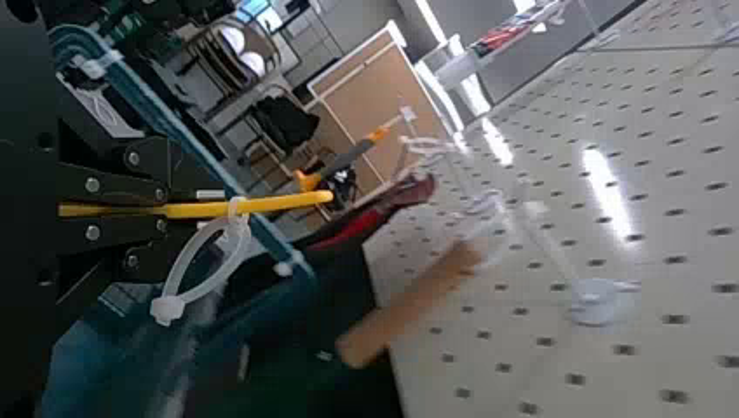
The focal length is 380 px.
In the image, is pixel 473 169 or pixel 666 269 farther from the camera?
pixel 473 169

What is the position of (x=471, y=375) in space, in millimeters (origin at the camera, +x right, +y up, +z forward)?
(60, -105, 235)

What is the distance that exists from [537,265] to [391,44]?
129.89 inches

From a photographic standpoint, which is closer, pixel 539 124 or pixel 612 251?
pixel 612 251

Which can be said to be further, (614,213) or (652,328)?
(614,213)

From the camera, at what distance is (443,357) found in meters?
0.259

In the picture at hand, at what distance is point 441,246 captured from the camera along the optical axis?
0.362m

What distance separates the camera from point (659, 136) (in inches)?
11.88

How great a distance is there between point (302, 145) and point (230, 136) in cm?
71.4

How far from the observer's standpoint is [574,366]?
0.663 ft

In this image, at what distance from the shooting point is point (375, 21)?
564.0 cm

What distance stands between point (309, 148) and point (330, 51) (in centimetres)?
284.4

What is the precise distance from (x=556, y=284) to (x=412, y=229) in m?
0.191

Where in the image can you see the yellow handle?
(291, 201)

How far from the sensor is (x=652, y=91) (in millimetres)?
355

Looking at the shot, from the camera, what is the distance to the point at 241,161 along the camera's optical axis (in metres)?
3.273

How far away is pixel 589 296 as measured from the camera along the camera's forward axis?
222 millimetres

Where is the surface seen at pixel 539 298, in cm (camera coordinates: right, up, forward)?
(10.9, -6.1, 25.0)
